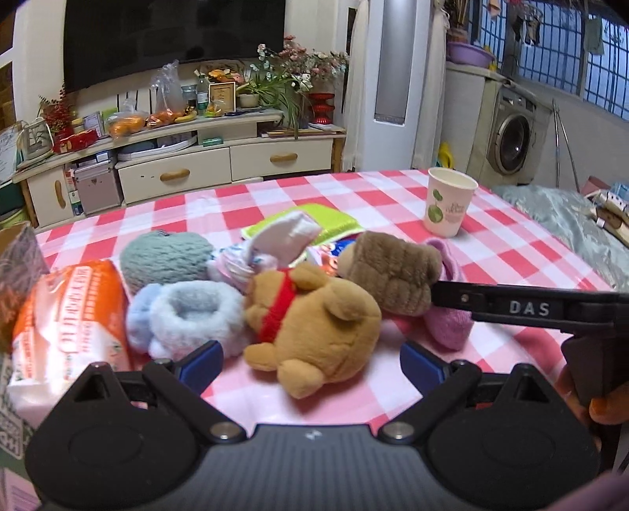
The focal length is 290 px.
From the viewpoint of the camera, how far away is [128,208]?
0.38 m

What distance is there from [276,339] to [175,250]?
11.5cm

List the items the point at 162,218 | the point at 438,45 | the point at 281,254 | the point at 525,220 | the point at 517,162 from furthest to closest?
the point at 517,162, the point at 438,45, the point at 525,220, the point at 162,218, the point at 281,254

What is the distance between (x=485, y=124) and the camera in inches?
51.58

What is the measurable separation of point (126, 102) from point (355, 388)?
1502 millimetres

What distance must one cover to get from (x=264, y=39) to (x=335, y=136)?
0.62m

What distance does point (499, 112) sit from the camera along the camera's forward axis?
48.47 inches

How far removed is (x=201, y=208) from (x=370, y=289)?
294 mm

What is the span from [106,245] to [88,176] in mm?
978

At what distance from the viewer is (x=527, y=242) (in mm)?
364

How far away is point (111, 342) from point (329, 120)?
155.0 cm

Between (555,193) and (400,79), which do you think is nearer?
(555,193)

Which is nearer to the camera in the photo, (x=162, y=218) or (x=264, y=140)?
(x=162, y=218)

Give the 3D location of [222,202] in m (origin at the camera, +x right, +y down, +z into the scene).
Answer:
(-0.128, -0.104, 0.393)

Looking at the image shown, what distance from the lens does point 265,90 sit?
3.813 ft

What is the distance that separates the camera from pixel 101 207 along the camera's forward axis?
100.9 cm

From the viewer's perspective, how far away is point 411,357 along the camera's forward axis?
117mm

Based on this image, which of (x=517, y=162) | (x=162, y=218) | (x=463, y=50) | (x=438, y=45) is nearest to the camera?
(x=162, y=218)

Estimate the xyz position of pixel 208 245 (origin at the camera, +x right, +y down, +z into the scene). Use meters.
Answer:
(-0.090, -0.026, 0.243)

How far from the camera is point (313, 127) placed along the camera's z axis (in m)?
1.32

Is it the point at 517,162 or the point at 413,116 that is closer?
the point at 413,116

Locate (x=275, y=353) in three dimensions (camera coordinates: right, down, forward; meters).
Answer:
(-0.023, 0.048, 0.174)

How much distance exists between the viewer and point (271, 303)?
0.18 meters
